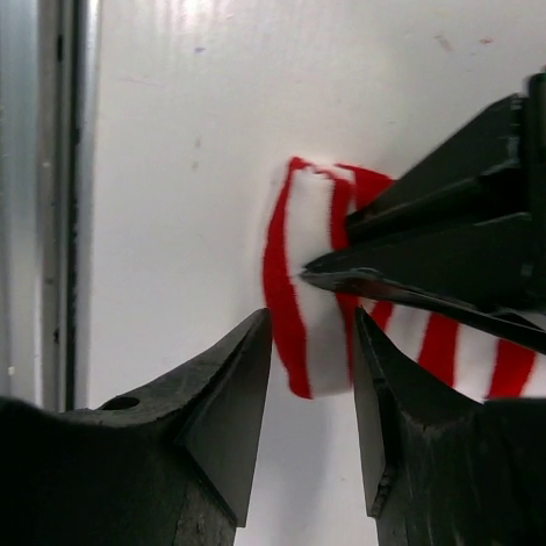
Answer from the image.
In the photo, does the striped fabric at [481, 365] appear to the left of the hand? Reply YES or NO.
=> NO.
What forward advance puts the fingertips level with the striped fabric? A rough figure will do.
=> The approach depth from the fingertips to the striped fabric is about 1 cm.
